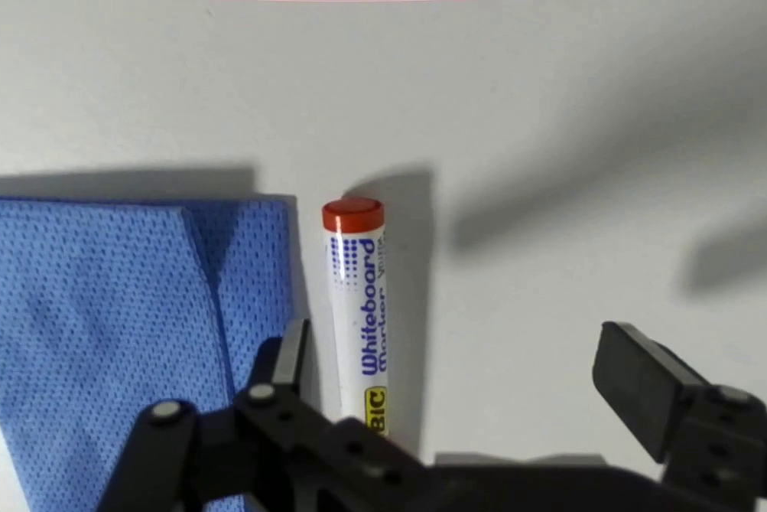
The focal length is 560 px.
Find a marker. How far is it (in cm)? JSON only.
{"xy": [357, 306], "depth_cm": 18.4}
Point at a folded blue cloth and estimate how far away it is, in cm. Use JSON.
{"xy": [65, 321], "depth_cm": 21.4}
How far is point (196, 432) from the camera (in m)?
0.106
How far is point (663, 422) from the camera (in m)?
0.134
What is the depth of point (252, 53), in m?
0.174
